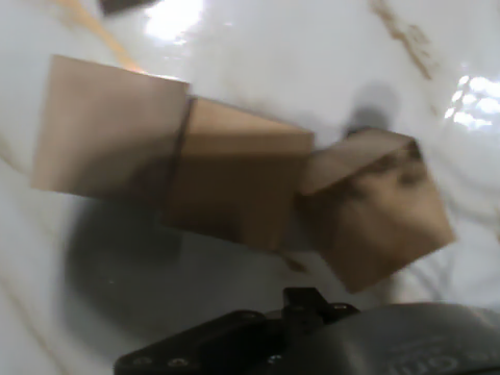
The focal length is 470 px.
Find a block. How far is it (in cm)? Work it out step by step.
Pixel: (246, 151)
Edges: (220, 238), (255, 115)
Apparent size = √((255 − 220)² + (238 − 115)²) = 128 px
True size ≈ 5.8 cm
Depth = focal length × true size ÷ apparent size = 470 × 5.8 ÷ 128 = 21.3 cm
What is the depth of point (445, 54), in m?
0.270
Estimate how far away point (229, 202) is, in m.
0.216
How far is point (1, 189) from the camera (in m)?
0.262
